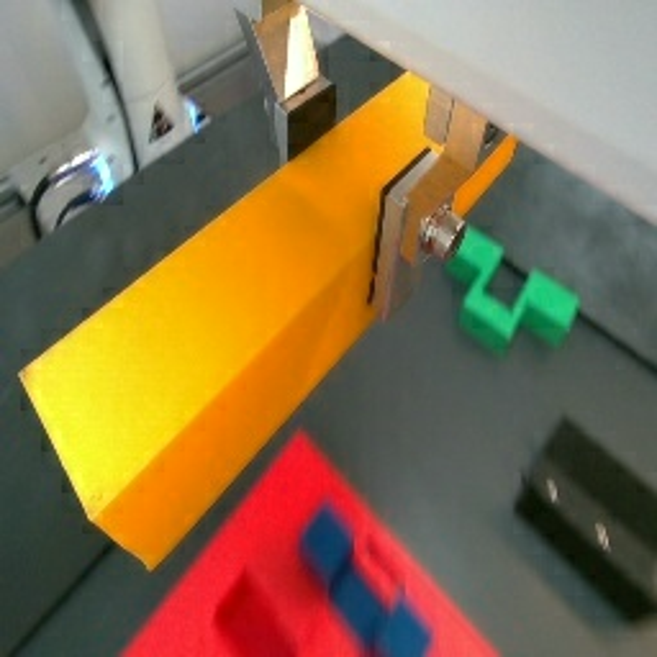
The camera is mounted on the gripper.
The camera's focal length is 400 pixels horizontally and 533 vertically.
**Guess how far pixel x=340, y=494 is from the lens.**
roughly 35.4 centimetres

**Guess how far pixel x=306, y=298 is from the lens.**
roughly 11.6 centimetres

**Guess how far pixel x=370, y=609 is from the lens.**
roughly 32.1 centimetres

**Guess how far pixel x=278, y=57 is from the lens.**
roughly 13.2 centimetres

